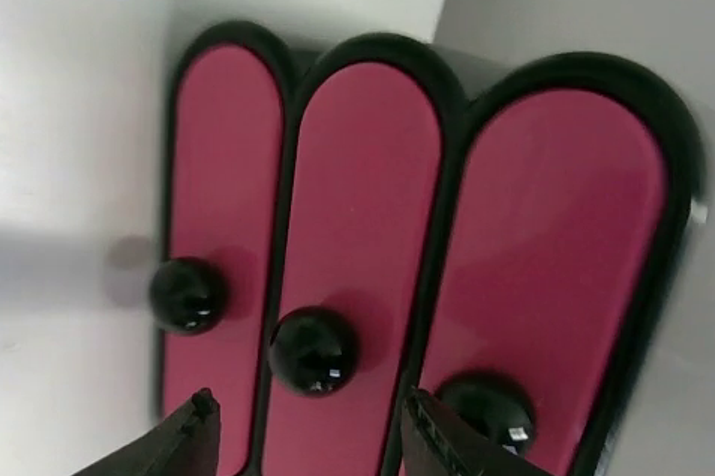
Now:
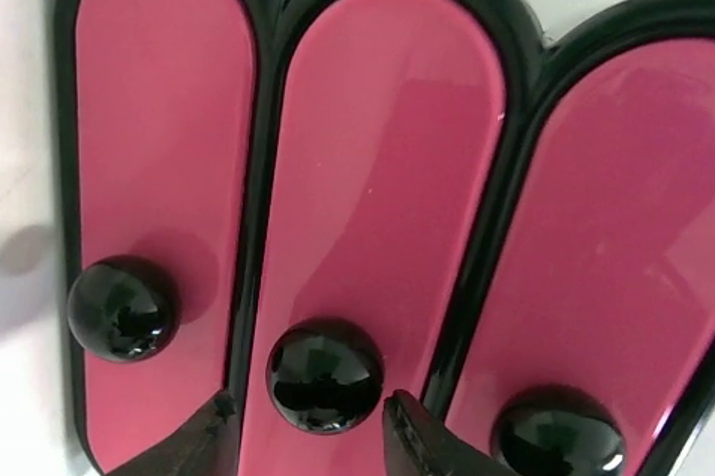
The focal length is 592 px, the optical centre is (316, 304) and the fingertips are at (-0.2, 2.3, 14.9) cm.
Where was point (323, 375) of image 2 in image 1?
[309, 349]
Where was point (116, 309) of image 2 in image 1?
[179, 293]
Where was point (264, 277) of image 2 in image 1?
[284, 278]
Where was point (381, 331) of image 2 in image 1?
[362, 321]
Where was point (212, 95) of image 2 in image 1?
[255, 146]
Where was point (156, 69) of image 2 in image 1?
[224, 129]
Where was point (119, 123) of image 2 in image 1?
[200, 166]
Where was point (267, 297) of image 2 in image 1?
[286, 293]
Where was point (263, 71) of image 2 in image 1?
[286, 128]
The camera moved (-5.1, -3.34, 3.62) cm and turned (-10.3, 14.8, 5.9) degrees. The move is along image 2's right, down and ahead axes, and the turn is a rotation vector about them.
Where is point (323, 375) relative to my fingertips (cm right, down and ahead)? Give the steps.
Same point in image 1: (309, 349)
Lens distortion: small
With the camera's turn undone = (309, 349) rotated by (10.3, -14.8, -5.9) degrees = (151, 250)
Parallax in x = 151 − 323 = -172 px
Pixels from centre = 151 − 316 = -165 px
Depth = (focal length × move right − pixels from centre × move ahead) ÷ parallax = (592 × (-5.1) − (-165) × 3.62) ÷ (-172) = (-3019.2 − (-597.3)) ÷ (-172) = -2421.9 ÷ (-172) = 14.1 cm
Right of the camera = (x − centre x) × depth ÷ focal length = (323 − 316) × 14.1 ÷ 592 = 0.2 cm
Down from the camera = (y − centre y) × depth ÷ focal length = (375 − 304) × 14.1 ÷ 592 = 1.7 cm
Offset = (right, down, depth) − fingertips = (0.2, 1.7, 14.1) − (-0.2, 2.3, 14.9) = (0.4, -0.6, -0.8) cm
Between the fingers? yes
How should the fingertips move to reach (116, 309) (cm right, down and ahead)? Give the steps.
Same point in image 1: (179, 293)
Lens distortion: small
With the camera's turn undone = (179, 293) rotated by (10.3, -14.8, -5.9) degrees = (-7, 202)
Parallax in x = -7 − 116 = -123 px
Pixels from centre = -7 − 316 = -323 px
Depth = (focal length × move right − pixels from centre × move ahead) ÷ parallax = (592 × (-5.1) − (-323) × 3.62) ÷ (-123) = (-3019.2 − (-1169.26)) ÷ (-123) = -1849.94 ÷ (-123) = 15.0 cm
Right of the camera = (x − centre x) × depth ÷ focal length = (116 − 316) × 15.0 ÷ 592 = -5.1 cm
Down from the camera = (y − centre y) × depth ÷ focal length = (309 − 304) × 15.0 ÷ 592 = 0.1 cm
Offset = (right, down, depth) − fingertips = (-5.1, 0.1, 15.0) − (-0.2, 2.3, 14.9) = (-4.9, -2.2, 0.1) cm
Between the fingers? no
